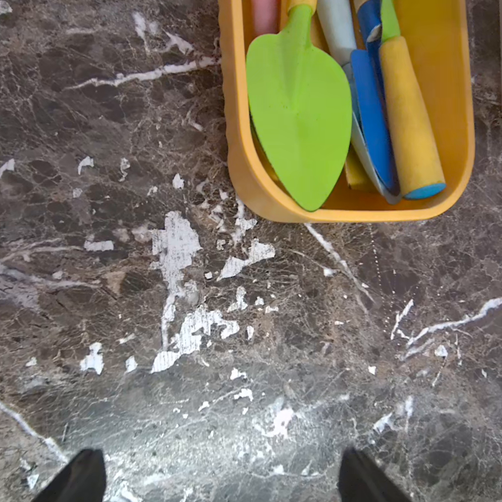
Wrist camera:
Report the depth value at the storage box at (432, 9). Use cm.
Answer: Depth: 22.7 cm.
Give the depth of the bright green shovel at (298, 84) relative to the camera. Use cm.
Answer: The depth is 20.5 cm.
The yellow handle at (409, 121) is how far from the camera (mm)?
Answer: It's 220 mm away.
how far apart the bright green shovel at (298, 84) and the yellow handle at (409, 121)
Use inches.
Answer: Straight line: 3.2 in.
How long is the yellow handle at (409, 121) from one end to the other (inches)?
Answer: Roughly 4.0 in at its longest.
